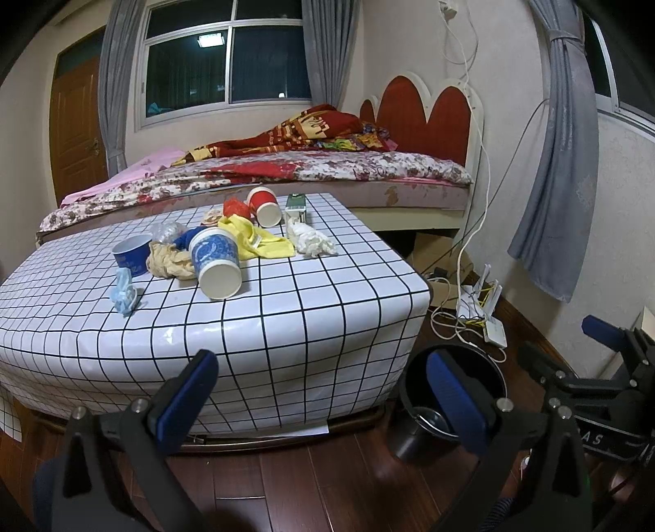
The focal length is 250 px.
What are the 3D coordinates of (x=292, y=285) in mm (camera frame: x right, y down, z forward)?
(-35, 7, 319)

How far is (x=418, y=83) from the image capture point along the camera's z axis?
1058 mm

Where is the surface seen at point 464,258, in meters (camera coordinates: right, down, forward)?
(0.607, -0.091, 0.931)

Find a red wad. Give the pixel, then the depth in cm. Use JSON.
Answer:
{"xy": [235, 206], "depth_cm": 44.0}

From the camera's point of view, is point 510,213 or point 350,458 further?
point 510,213

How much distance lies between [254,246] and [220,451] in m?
0.464

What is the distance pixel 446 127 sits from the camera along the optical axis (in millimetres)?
964

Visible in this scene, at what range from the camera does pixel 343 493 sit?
403 millimetres

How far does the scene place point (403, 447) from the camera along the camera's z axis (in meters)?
0.429

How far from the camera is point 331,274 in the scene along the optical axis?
340 mm

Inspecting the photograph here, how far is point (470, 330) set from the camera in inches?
32.47

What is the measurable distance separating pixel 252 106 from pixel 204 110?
0.425m

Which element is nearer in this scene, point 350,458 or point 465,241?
point 350,458

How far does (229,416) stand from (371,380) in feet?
0.784

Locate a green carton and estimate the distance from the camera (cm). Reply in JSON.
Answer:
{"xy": [296, 206], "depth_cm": 43.6}

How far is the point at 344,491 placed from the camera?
1.338 feet

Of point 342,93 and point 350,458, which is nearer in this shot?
point 350,458

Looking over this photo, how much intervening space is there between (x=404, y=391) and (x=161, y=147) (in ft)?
7.787

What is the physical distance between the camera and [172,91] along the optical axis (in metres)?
1.443
